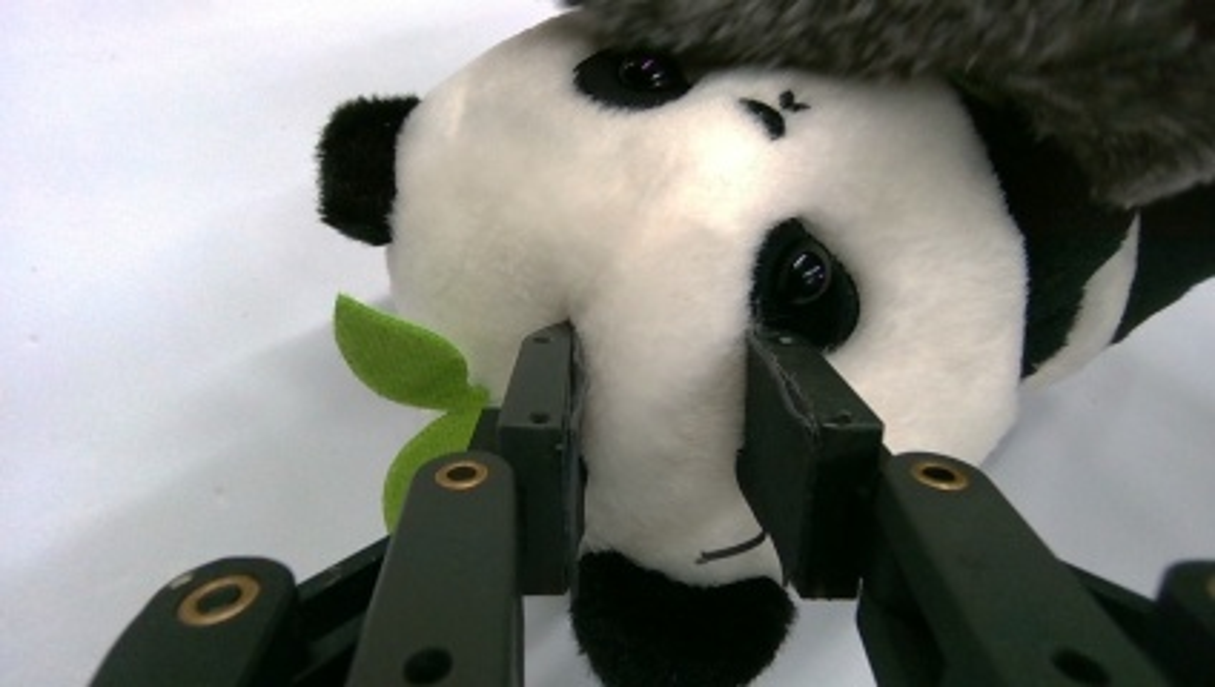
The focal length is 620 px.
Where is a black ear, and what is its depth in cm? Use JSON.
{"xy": [356, 150], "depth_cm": 11.0}
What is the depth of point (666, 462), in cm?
9.4
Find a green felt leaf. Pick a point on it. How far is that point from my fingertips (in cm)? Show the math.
Where the fingertips would meet: pixel (660, 385), depth ≈ 11.4 cm
Green felt leaf: pixel (402, 359), depth ≈ 10.5 cm
Forward = object depth − fingertip depth = 10.5 − 11.4 = -0.9 cm
Right of the fingertips ≈ -4.4 cm
Down from the fingertips ≈ -0.5 cm
Straight-line distance = √(forward² + right² + down²) = √((-0.9)² + (-4.4)² + (-0.5)²) = 4.5 cm
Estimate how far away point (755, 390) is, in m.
0.088
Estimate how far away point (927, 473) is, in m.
0.069
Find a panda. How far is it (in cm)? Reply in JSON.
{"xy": [660, 198], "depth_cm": 10.4}
